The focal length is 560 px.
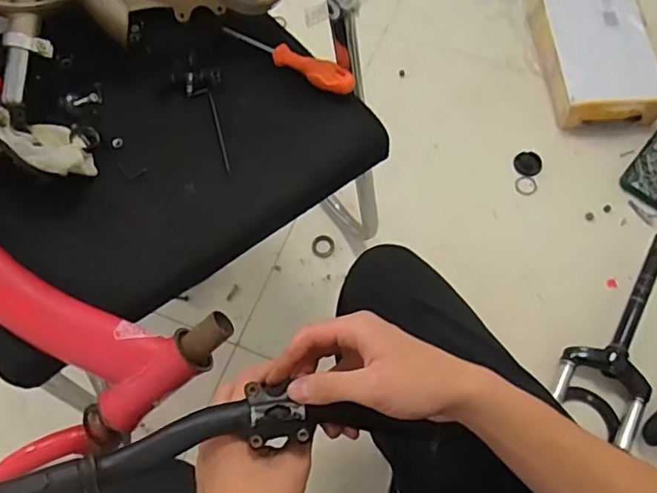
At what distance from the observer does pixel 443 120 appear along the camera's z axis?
1177 mm

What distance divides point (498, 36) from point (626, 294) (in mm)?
636

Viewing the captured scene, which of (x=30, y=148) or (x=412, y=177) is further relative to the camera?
(x=412, y=177)

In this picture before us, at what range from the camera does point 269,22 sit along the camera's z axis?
2.339 ft

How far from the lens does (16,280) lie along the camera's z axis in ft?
1.76

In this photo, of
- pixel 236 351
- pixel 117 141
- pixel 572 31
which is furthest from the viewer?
pixel 572 31

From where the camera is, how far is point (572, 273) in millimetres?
1056

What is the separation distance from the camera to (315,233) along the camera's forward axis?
1083mm

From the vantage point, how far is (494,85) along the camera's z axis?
47.35 inches

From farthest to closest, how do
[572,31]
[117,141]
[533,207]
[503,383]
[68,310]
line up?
1. [572,31]
2. [533,207]
3. [117,141]
4. [68,310]
5. [503,383]

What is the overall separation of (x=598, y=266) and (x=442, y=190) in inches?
12.88

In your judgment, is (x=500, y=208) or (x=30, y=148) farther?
(x=500, y=208)

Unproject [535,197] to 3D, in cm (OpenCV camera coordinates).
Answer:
(41.4, -9.7, 111.8)

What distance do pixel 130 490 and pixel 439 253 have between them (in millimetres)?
752

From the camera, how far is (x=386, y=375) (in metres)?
0.36

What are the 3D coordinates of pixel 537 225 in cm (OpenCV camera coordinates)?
(40.9, -4.1, 109.4)

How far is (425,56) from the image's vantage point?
1.24 m

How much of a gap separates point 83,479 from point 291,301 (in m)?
0.69

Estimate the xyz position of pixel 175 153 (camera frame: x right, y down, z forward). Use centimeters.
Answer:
(-17.2, -10.4, 62.6)

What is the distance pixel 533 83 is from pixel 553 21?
12.9 centimetres

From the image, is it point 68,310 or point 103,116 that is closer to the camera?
point 68,310

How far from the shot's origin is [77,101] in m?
0.66

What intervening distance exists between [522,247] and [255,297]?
0.52 meters
